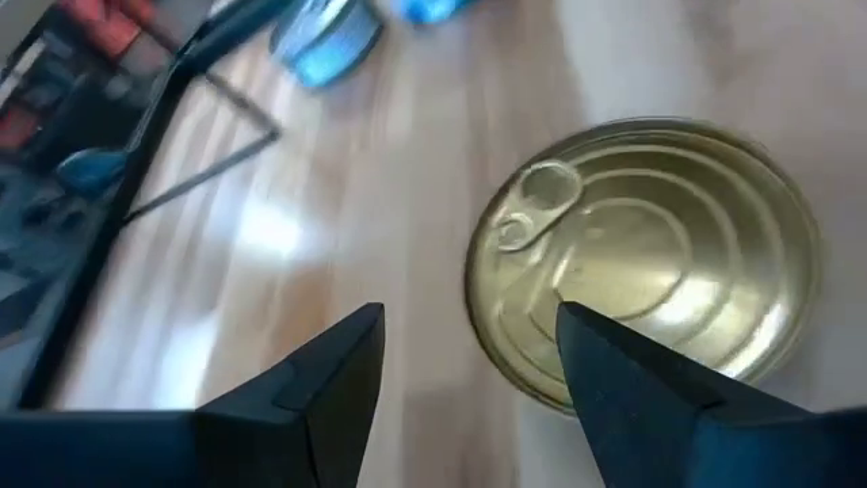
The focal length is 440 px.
The gripper should point straight at the ridged tin lid at pixel (644, 258). How far must it move in each in-plane direction (centimetres)? Answer: 4.5 centimeters to the right and 1.3 centimeters up
Estimate how much forward motion is left before the fingertips draw level with the ridged tin lid at pixel (644, 258). Report lengths in centimetres. Answer: approximately 1.3 centimeters
